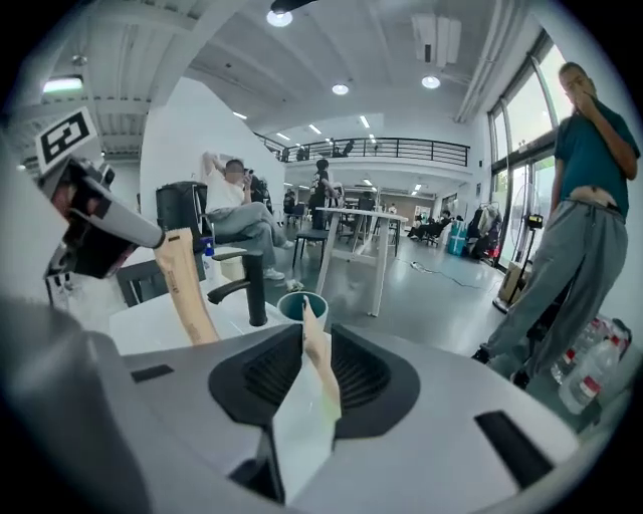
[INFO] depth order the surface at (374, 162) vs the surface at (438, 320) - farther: The surface at (374, 162).
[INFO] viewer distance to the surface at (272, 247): 1.42 m.
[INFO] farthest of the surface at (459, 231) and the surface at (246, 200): The surface at (459, 231).
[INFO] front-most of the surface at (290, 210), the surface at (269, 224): The surface at (269, 224).
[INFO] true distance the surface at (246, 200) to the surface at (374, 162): 4.95 m.
